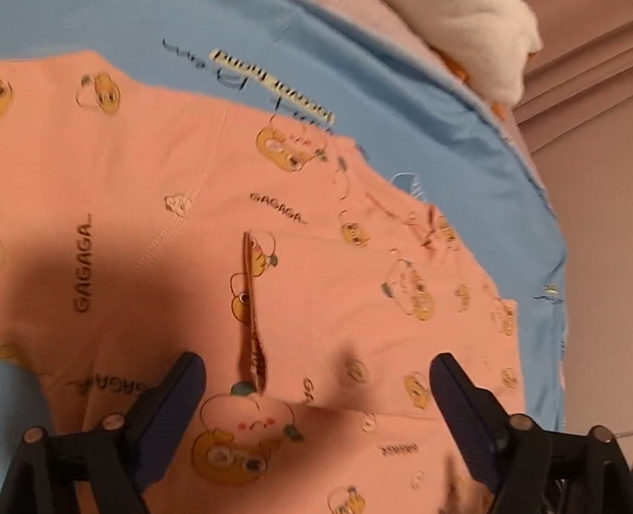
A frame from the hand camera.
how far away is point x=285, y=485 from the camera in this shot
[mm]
108 millimetres
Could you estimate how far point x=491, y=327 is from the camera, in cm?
28.5 centimetres
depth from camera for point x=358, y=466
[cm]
13.4 centimetres
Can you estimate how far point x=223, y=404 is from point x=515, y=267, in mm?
451 millimetres
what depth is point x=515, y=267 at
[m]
0.408 metres
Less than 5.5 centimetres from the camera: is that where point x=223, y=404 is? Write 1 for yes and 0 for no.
0
